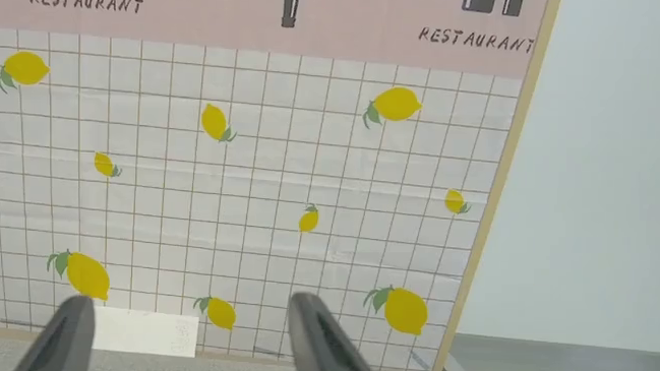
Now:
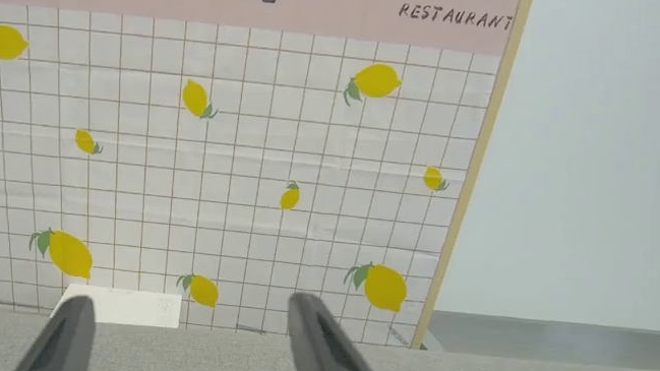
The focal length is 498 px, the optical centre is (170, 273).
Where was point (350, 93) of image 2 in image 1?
[369, 116]
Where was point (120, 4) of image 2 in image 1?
[140, 30]
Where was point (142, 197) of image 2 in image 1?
[160, 220]
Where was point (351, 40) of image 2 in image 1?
[370, 64]
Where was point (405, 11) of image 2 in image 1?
[425, 35]
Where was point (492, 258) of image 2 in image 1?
[515, 280]
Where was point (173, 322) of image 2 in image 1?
[190, 345]
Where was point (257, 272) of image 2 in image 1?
[275, 295]
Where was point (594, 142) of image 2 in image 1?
[618, 163]
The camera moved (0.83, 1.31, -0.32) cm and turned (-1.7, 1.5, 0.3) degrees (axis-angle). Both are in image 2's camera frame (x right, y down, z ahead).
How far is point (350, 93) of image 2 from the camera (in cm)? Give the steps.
Same point in image 1: (369, 116)
Lens distortion: small
Without the rotation = (369, 116) rotated by (1.7, -1.5, -0.3) degrees = (355, 100)
Parallax in y = 100 − 93 = 7 px, too small to triangulate
Depth by eye ≈ 77.2 cm
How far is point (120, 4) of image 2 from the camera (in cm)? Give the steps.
Same point in image 1: (140, 30)
Lens distortion: small
Without the rotation = (140, 30) rotated by (1.7, -1.5, -0.3) degrees = (125, 11)
Parallax in y = 11 − 4 = 7 px, too small to triangulate
Depth by eye ≈ 73.9 cm
